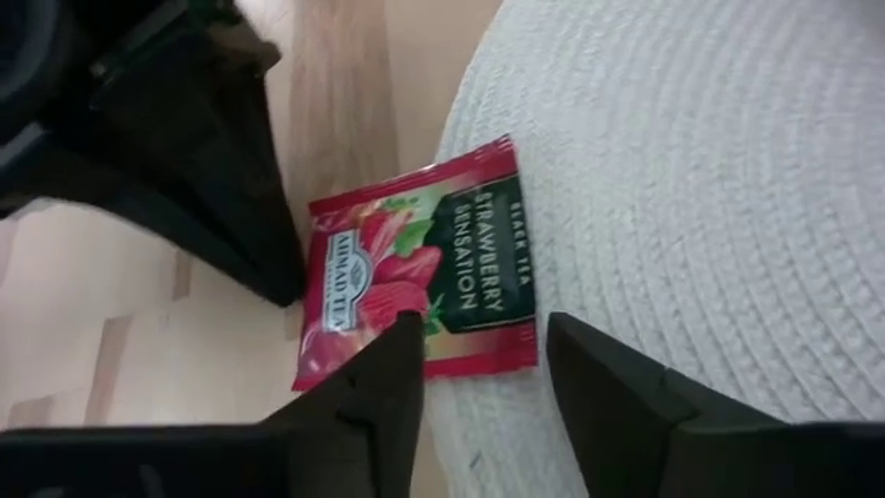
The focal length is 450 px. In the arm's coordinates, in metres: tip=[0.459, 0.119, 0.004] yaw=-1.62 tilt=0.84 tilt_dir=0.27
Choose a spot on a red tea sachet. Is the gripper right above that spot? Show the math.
Red tea sachet: at (419, 240)
Going straight down, the gripper lands at: (495, 335)
Gap right in the image ≈ -0.022 m
Gap up in the image ≈ 0.031 m
Image right, in the arm's axes = (cos(yaw), sin(yaw)) = (cos(-1.62), sin(-1.62)) = (-0.049, -0.999)
Image up, in the arm's axes = (-sin(yaw), cos(yaw)) = (0.999, -0.049)
Move = gap right * image right + gap up * image up = -0.022 * (-0.049, -0.999) + 0.031 * (0.999, -0.049) = (0.032, 0.020) m
Goal = tip + move = (0.459, 0.119) + (0.032, 0.020) = (0.491, 0.139) m
Length of the move = sqrt(0.032^2 + 0.020^2) = 0.038 m
Lined up (within 0.02 m)? 0.038 >= 0.02, so no
